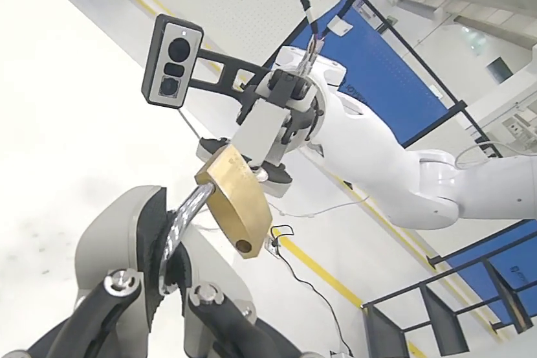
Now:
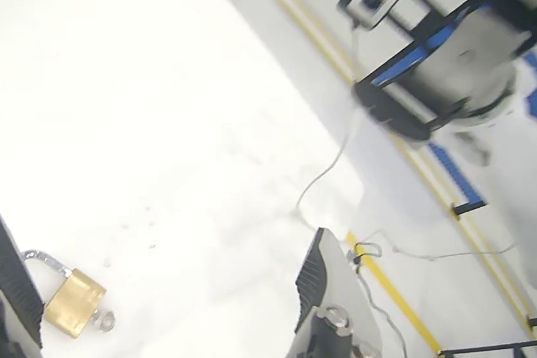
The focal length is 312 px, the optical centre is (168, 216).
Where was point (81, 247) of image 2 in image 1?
out of view
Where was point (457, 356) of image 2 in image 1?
[377, 305]
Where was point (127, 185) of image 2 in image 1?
[10, 213]
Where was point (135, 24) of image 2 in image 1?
out of view
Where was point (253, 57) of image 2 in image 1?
[128, 74]
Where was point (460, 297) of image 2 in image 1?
[368, 254]
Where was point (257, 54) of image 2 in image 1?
[131, 71]
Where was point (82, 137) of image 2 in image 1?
out of view
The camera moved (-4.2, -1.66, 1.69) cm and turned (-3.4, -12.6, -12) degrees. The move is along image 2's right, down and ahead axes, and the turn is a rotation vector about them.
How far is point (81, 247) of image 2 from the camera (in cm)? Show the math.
Match in image 1: out of view, so can't triangulate
Depth ≈ 27.9 cm
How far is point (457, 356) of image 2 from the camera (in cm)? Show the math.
Match in image 1: (377, 305)
Lens distortion: too large to triangulate
Depth ≈ 179.9 cm
